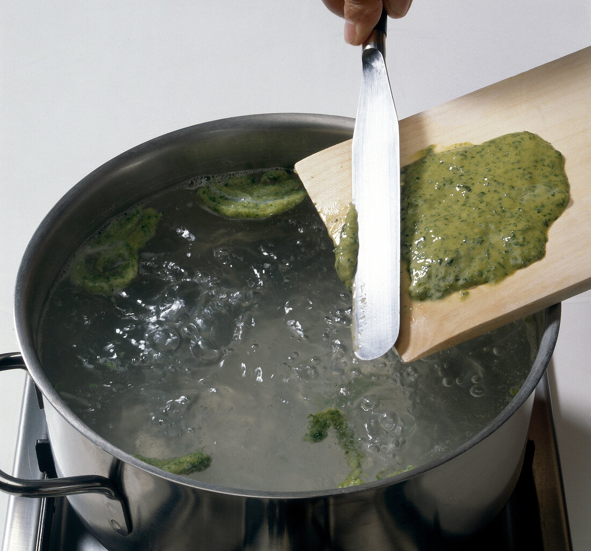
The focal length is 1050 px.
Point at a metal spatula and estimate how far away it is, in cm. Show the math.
Pixel: (376, 206)
Opposite edges: (376, 357), (383, 13)
Apparent span = √((383 − 376)² + (357 − 13)²) = 344 px
True span ≈ 16.0 cm
Depth = focal length × true span / apparent span = 1050 × 16.0 / 344 = 48.8 cm
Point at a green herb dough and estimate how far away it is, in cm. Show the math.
Pixel: (479, 212)
Opposite edges: (346, 283), (559, 153)
Apparent span = √((559 − 346)² + (283 − 153)²) = 250 px
True span ≈ 11.6 cm
Depth = focal length × true span / apparent span = 1050 × 11.6 / 250 = 48.7 cm
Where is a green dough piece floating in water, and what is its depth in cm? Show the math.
Pixel: (252, 195)
Opposite edges: (200, 198), (305, 191)
Apparent span = √((305 − 200)² + (198 − 191)²) = 105 px
True span ≈ 5.9 cm
Depth = focal length × true span / apparent span = 1050 × 5.9 / 105 = 59.0 cm
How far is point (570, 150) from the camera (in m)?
0.51
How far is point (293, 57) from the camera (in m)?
0.79
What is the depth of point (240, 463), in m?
0.48
